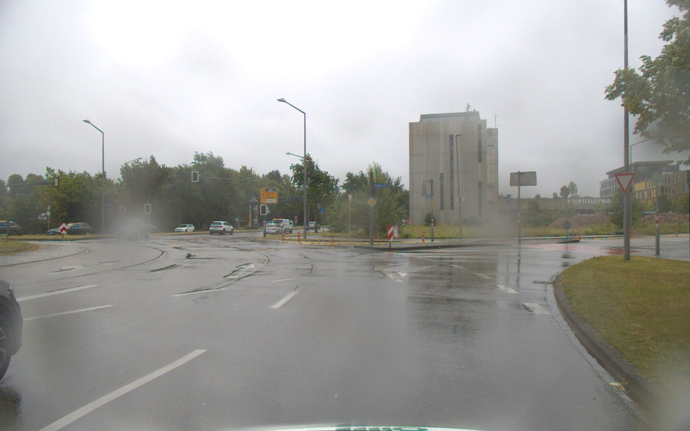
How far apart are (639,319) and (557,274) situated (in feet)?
24.2

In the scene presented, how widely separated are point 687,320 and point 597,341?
2.10 metres

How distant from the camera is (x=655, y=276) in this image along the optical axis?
14727 mm

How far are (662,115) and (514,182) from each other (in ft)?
62.2

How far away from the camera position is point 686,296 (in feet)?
35.8

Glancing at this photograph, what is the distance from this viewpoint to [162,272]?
14.5 meters

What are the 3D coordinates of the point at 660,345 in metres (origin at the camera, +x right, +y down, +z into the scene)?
(3.40, 1.40, 6.36)

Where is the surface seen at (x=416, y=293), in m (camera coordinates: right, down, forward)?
(3.18, 3.73, 27.92)

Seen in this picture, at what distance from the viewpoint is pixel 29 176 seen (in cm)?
1968

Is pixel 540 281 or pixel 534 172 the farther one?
pixel 534 172

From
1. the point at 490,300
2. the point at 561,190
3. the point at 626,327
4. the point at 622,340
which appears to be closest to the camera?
the point at 622,340

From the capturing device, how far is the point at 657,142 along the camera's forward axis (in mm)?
17300

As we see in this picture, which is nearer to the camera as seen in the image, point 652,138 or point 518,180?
point 652,138

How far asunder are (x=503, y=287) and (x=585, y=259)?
28.7 ft

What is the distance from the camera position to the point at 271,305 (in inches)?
371

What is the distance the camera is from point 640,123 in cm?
1694

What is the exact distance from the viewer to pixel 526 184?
116 feet

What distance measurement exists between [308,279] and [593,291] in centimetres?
600

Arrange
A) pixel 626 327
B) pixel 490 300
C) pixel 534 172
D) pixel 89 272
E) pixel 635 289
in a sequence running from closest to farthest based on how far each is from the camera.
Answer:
1. pixel 626 327
2. pixel 490 300
3. pixel 635 289
4. pixel 89 272
5. pixel 534 172

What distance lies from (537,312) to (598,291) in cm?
231

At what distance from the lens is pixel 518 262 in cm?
3554

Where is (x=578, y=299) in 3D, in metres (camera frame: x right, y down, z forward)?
(3.88, 1.42, 9.90)

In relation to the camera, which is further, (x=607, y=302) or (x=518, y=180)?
(x=518, y=180)
